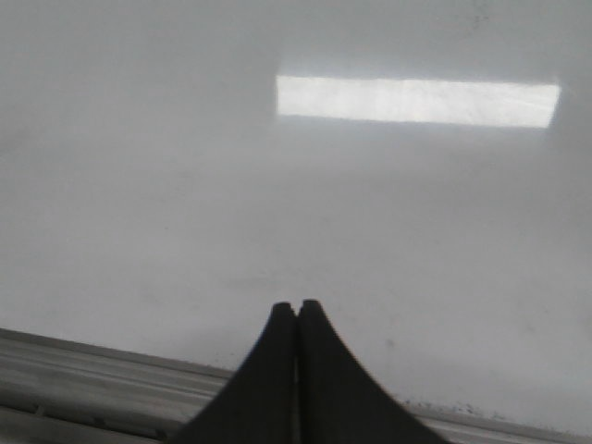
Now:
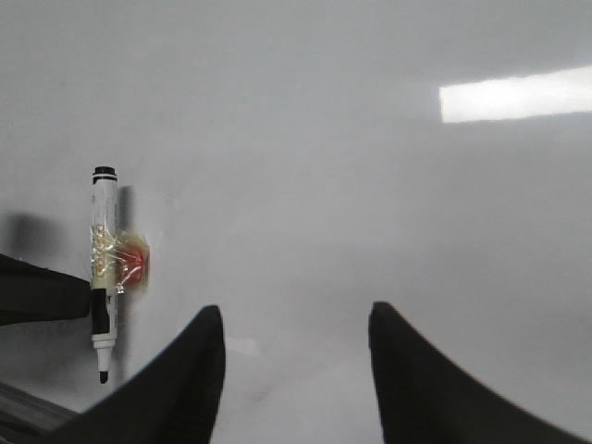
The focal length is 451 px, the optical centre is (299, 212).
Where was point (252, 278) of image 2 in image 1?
out of view
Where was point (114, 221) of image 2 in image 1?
out of view
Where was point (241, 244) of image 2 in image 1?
out of view
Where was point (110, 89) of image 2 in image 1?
out of view
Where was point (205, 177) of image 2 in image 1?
out of view
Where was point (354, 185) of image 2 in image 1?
out of view
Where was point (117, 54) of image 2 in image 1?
out of view
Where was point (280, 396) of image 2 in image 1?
out of view
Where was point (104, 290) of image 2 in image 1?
out of view
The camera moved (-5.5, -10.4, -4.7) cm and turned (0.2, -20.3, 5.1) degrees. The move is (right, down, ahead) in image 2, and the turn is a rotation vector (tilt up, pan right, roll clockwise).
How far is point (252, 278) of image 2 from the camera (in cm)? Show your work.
In image 1: out of view, so can't triangulate
Depth by eye ~ 28.3 cm
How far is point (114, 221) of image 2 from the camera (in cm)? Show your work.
In image 1: out of view, so can't triangulate
Depth by eye ~ 31.9 cm
